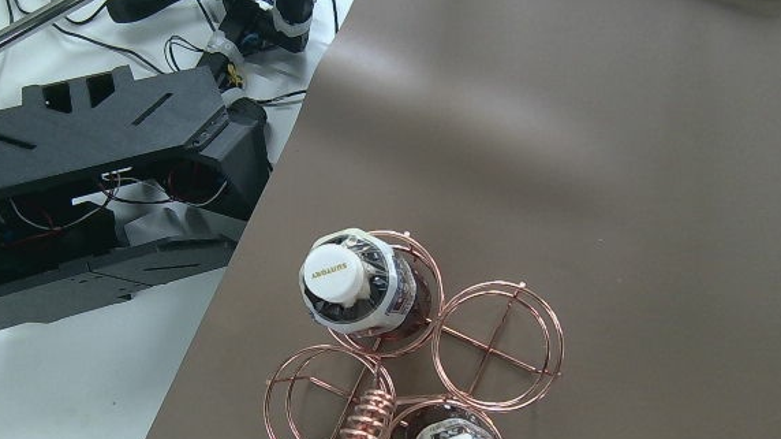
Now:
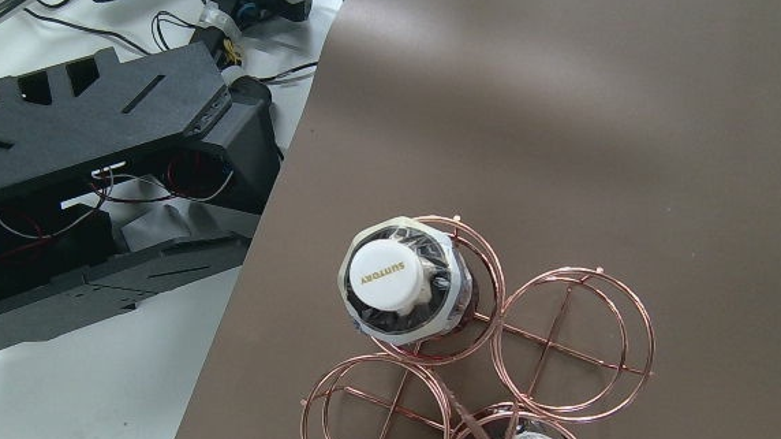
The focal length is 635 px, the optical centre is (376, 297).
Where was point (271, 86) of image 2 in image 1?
[266, 108]
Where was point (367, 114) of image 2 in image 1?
[346, 139]
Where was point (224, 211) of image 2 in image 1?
[216, 216]
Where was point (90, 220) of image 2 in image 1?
[97, 217]
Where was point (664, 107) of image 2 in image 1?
[603, 150]
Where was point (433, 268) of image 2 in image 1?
[373, 271]
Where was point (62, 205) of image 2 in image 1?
[73, 202]
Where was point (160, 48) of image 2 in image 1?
[171, 68]
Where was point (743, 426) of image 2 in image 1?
[655, 432]
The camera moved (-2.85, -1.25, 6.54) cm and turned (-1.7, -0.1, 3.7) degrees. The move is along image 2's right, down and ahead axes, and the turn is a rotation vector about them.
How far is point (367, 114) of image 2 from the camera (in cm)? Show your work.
Same point in image 1: (346, 139)
Lens distortion: small
Corrected for the turn = (346, 139) rotated by (1.7, 0.1, -3.7) degrees = (336, 121)
Parallax in x = 336 - 367 = -31 px
Pixels from centre = 336 - 376 = -40 px
Depth = (focal length × move right - pixels from centre × move ahead) / parallax = (635 × (-2.85) - (-40) × 6.54) / (-31) = (-1809.75 - (-261.6)) / (-31) = -1548.15 / (-31) = 49.9 cm
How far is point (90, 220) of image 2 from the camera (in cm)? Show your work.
Same point in image 1: (97, 217)
Lens distortion: small
Corrected for the turn = (97, 217) rotated by (1.7, 0.1, -3.7) degrees = (92, 216)
Parallax in y = 216 - 220 = -4 px, too small to triangulate
Estimated depth ≈ 59.1 cm
